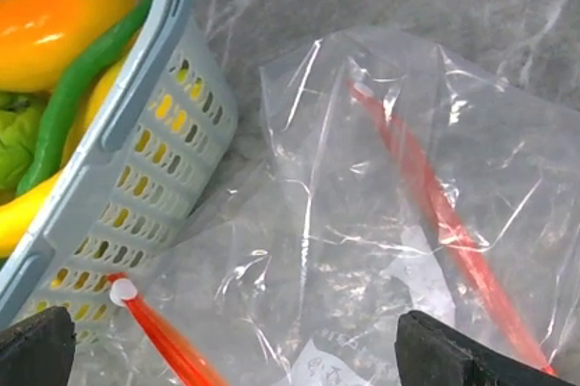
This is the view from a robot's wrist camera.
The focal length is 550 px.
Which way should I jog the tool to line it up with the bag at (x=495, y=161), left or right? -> right
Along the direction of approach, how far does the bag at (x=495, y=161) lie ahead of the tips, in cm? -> 19.4
